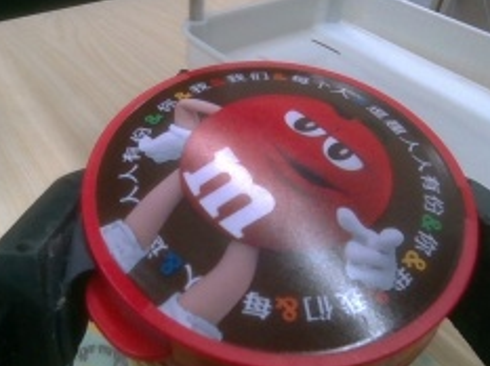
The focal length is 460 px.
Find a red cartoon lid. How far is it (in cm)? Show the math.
Location: (280, 217)
Opposite edges: (93, 253), (469, 194)
Apparent size = sqrt((469 - 93)**2 + (253 - 194)**2) = 381 px
Actual size ~ 6.5 cm
Distance = focal length * actual size / apparent size = 460 * 6.5 / 381 = 7.8 cm
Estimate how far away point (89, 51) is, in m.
0.47
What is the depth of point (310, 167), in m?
0.08
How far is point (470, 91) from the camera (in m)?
0.36
